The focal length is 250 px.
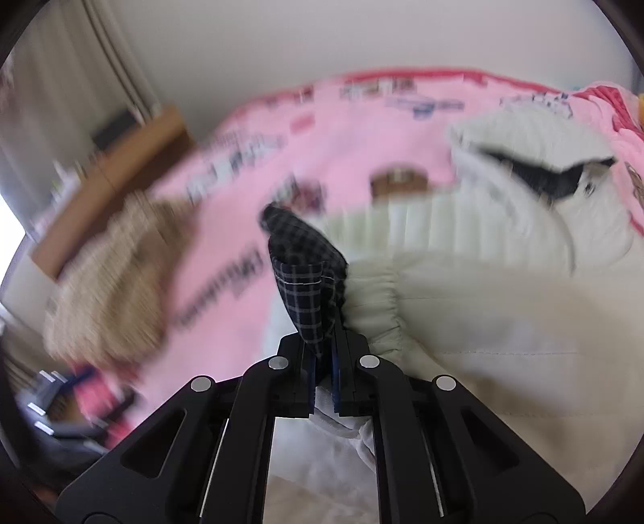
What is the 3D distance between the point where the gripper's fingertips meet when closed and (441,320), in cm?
7.3

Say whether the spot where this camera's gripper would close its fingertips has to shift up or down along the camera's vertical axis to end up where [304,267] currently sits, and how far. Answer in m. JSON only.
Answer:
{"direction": "up", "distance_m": 0.033}

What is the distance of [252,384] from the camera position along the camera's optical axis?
64 mm

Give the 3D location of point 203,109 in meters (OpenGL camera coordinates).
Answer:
(-0.834, 1.067, -1.431)

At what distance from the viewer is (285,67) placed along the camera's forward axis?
0.965 m

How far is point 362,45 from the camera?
736 millimetres

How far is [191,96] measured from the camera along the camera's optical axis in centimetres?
136.5

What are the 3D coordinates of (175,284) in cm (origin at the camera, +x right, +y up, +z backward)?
(-22.4, -4.4, -33.9)

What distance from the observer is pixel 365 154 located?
389mm

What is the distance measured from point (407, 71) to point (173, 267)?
0.917m

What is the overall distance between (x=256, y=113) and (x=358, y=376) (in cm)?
103.1

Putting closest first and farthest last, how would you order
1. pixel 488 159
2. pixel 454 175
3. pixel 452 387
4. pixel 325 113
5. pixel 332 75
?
pixel 452 387
pixel 488 159
pixel 454 175
pixel 325 113
pixel 332 75

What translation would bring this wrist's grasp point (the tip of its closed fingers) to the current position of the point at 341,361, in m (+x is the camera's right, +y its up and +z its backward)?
(0.007, 0.001, 0.052)

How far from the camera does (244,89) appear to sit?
1.170m

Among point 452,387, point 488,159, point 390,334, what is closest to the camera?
point 452,387

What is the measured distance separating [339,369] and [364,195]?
0.920ft

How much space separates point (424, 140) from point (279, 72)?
104.4 cm

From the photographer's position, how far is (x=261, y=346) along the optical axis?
0.744 feet

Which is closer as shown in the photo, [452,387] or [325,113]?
[452,387]

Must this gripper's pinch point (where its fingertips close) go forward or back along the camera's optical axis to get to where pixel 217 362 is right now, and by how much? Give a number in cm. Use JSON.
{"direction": "forward", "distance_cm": 9.9}

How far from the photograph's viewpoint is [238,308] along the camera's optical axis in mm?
269

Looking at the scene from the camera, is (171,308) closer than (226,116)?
Yes

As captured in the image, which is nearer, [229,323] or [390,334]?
[390,334]

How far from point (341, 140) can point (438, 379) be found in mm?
467

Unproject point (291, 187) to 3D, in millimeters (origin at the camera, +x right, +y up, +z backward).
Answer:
(-44, 113, -396)

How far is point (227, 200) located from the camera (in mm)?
452

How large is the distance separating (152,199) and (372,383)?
1.525 ft
